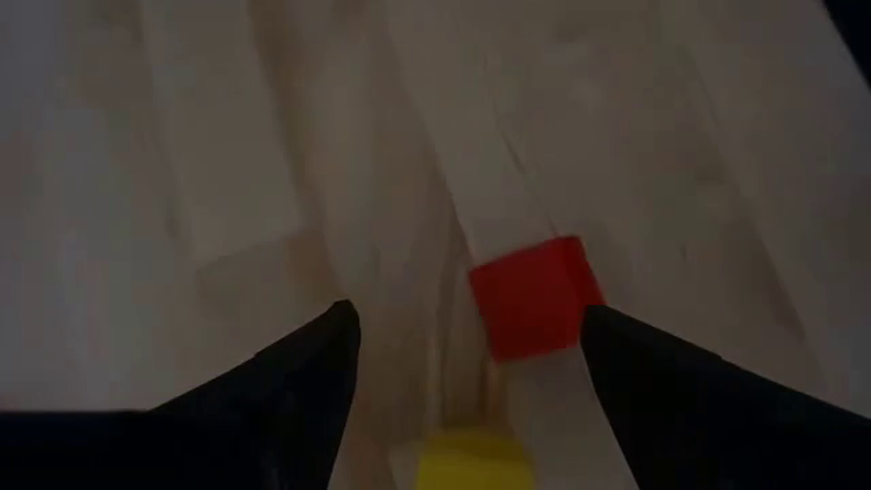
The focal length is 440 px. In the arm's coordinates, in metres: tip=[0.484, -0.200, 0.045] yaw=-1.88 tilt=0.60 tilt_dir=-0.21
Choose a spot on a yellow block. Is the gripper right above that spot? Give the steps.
Yellow block: pixel (468, 460)
Going straight down, the gripper lands at: (477, 335)
Gap right in the picture ≈ -0.003 m
Gap up in the picture ≈ -0.031 m
Picture right, in the arm's axes = (cos(yaw), sin(yaw)) = (cos(-1.88), sin(-1.88)) = (-0.304, -0.953)
Picture up, in the arm's axes = (-sin(yaw), cos(yaw)) = (0.953, -0.304)
Move = gap right · picture right + gap up · picture up = -0.003 · (-0.304, -0.953) + (-0.031) · (0.953, -0.304) = (-0.029, 0.012) m
New position = tip + move = (0.484, -0.200) + (-0.029, 0.012) = (0.455, -0.188) m
Distance to move = √((-0.029)² + 0.012²) = 0.031 m
Lined up (within 0.02 m)? 0.031 ≥ 0.02, so no
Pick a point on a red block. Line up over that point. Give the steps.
Red block: pixel (535, 296)
Going straight down, the gripper lands at: (477, 335)
Gap right in the picture ≈ 0.017 m
Gap up in the picture ≈ 0.011 m
Picture right, in the arm's axes = (cos(yaw), sin(yaw)) = (cos(-1.88), sin(-1.88)) = (-0.304, -0.953)
Picture up, in the arm's axes = (-sin(yaw), cos(yaw)) = (0.953, -0.304)
Move = gap right · picture right + gap up · picture up = 0.017 · (-0.304, -0.953) + 0.011 · (0.953, -0.304) = (0.005, -0.020) m
New position = tip + move = (0.484, -0.200) + (0.005, -0.020) = (0.489, -0.220) m
Distance to move = √(0.005² + (-0.020)²) = 0.021 m
Lined up before moving (within 0.02 m)? 0.021 ≥ 0.02, so no
